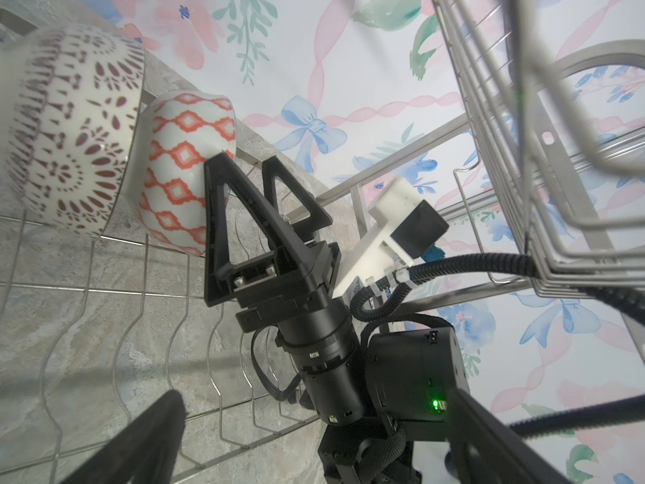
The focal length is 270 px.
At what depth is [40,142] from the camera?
11.6 cm

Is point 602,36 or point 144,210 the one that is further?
point 602,36

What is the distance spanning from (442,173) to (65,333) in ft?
2.374

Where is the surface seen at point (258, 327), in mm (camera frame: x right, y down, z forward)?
(-42, 53, 176)

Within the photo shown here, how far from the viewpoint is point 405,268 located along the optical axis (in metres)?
0.193

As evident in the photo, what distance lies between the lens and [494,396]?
663 millimetres

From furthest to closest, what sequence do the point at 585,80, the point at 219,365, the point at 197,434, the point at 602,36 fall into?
the point at 585,80 > the point at 602,36 > the point at 219,365 > the point at 197,434

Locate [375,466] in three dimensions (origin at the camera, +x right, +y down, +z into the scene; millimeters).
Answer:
(41, 163, 207)

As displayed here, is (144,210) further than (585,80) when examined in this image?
No

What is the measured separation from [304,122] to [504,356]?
2.276ft

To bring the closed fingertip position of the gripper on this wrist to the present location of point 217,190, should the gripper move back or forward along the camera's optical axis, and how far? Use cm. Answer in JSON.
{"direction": "forward", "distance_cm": 6.4}

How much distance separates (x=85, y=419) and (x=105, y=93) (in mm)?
203

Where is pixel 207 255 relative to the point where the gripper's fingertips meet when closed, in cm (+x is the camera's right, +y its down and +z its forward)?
(-6.4, -4.5, 6.3)

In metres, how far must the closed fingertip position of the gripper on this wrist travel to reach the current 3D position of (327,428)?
0.167

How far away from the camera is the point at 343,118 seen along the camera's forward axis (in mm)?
495

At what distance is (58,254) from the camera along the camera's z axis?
0.202m

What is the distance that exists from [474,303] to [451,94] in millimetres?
506

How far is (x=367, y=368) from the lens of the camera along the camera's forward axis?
0.667 ft

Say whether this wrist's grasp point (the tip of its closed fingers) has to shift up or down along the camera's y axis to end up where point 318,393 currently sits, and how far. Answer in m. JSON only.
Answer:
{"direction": "down", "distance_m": 0.059}

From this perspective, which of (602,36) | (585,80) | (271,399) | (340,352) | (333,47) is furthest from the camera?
(585,80)

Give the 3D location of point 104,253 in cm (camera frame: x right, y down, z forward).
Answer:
(-18.6, 1.0, 22.7)

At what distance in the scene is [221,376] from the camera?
27.6cm

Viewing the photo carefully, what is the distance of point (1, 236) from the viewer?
7.11 inches

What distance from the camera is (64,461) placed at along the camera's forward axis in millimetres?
170

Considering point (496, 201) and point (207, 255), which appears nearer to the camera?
point (207, 255)

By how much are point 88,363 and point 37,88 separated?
0.175 metres

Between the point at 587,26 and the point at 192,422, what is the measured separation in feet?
2.302
